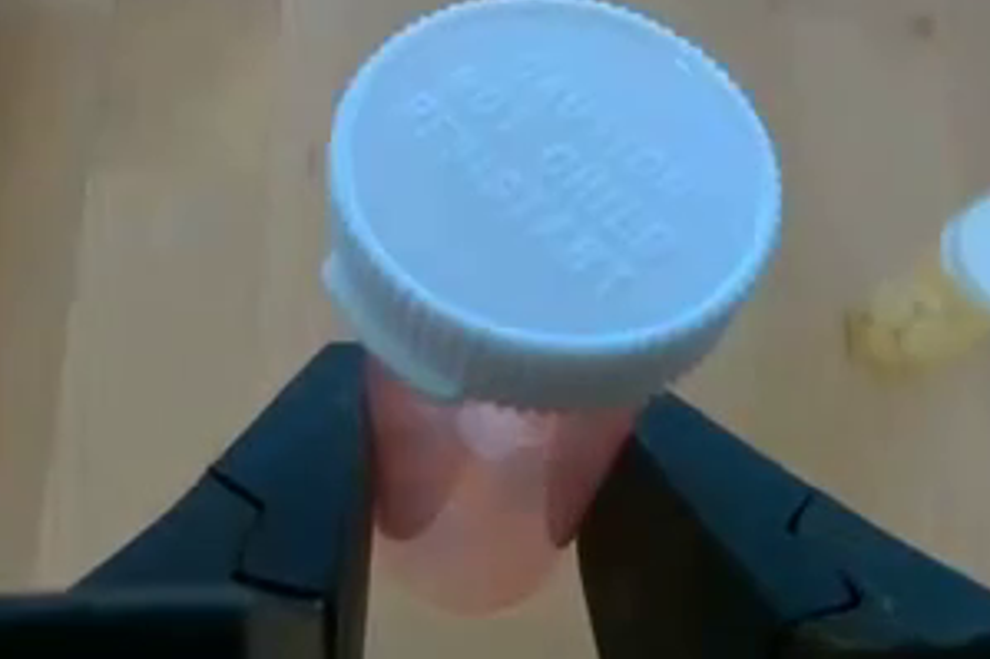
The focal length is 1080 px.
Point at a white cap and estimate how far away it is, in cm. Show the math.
Pixel: (557, 180)
Edges: (328, 194), (775, 209)
Size in pixels = √((775 − 328)² + (209 − 194)²) = 447 px
Real size ≈ 2.8 cm
Depth = focal length × real size / size in pixels = 1080 × 2.8 / 447 = 6.8 cm
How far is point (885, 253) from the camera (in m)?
0.28
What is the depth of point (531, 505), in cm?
8.8
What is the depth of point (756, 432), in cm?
26.6
